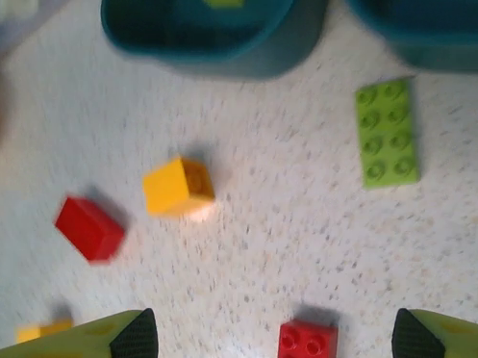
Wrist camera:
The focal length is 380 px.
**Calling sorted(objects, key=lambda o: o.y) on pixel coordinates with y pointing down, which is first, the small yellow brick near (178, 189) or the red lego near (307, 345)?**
the small yellow brick

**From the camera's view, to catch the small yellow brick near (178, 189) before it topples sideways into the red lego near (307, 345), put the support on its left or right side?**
right

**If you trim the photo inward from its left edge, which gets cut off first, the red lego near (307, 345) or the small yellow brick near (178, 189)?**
the small yellow brick

